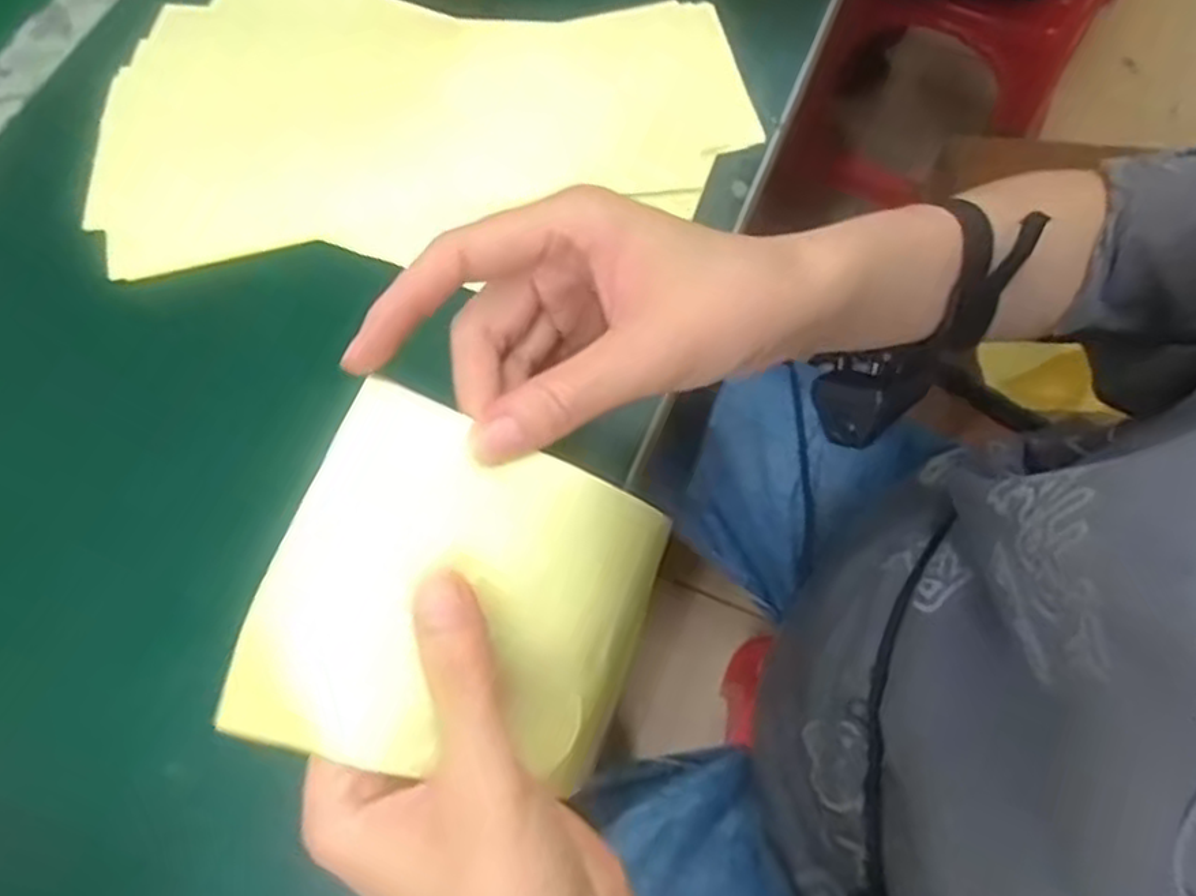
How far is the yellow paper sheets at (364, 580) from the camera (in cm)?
29.4
